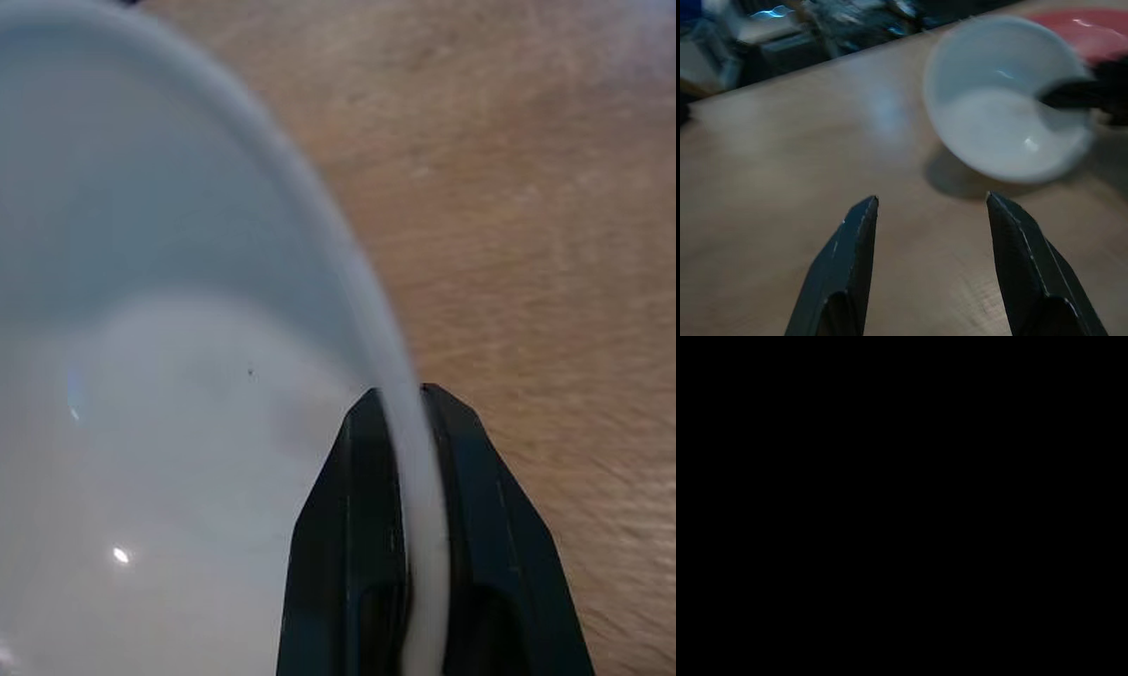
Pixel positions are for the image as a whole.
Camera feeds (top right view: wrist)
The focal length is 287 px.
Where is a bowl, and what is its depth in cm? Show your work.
Position in the image: (1002, 134)
Endpoints: (1008, 15), (1008, 181)
Apparent span = 181 - 15 = 166 px
True span ≈ 14.1 cm
Depth = focal length × true span / apparent span = 287 × 14.1 / 166 = 24.4 cm
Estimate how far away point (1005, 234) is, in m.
0.084
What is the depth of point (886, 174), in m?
0.277
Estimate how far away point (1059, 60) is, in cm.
24.2
